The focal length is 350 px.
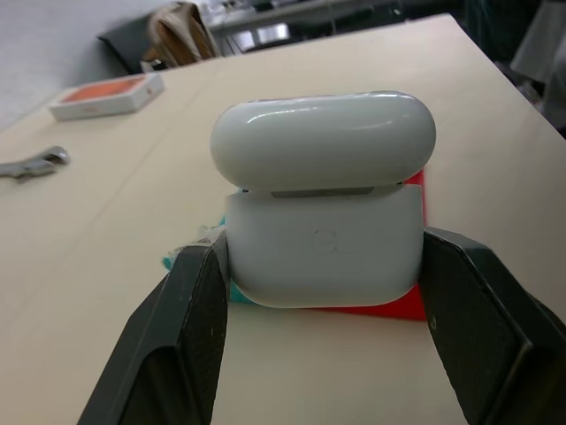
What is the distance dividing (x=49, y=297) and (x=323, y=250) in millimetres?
256

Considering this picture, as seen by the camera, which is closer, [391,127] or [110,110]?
[391,127]

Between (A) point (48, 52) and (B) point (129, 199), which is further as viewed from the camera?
(A) point (48, 52)

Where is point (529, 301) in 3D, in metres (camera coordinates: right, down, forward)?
(0.045, 0.015, 0.062)

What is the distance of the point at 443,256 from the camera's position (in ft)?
0.263

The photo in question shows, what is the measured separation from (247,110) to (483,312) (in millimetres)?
64

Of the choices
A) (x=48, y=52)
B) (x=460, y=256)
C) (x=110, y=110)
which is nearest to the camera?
(x=460, y=256)

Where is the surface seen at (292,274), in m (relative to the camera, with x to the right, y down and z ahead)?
(0.003, 0.014, 0.086)

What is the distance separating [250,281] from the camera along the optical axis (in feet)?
0.291

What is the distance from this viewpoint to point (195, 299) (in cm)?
6.6

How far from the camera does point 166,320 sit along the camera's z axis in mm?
62

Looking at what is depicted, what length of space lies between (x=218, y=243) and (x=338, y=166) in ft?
0.120

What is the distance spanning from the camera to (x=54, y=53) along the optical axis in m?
0.832

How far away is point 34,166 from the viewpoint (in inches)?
17.55

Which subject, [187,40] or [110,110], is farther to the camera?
[187,40]

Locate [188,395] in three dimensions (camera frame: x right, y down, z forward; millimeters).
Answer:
(-17, 32, 63)

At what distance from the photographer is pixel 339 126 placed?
76 mm

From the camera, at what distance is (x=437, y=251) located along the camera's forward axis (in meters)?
0.083

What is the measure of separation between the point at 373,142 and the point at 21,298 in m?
0.298

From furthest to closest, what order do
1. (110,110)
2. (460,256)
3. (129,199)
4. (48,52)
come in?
(48,52) > (110,110) > (129,199) > (460,256)

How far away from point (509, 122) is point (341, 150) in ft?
1.026

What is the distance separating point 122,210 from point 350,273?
0.304m

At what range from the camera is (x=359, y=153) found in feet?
0.249
